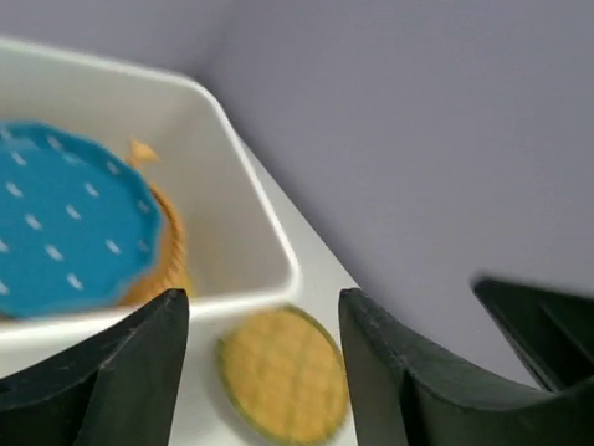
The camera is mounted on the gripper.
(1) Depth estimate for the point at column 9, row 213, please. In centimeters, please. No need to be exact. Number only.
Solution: 36
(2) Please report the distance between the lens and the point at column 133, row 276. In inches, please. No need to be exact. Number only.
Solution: 15
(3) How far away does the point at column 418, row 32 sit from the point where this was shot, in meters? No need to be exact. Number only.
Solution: 0.63
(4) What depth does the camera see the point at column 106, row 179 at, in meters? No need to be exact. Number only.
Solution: 0.42
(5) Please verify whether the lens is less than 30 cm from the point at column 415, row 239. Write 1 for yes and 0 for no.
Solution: 0
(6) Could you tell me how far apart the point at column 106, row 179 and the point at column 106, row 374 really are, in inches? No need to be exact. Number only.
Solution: 15
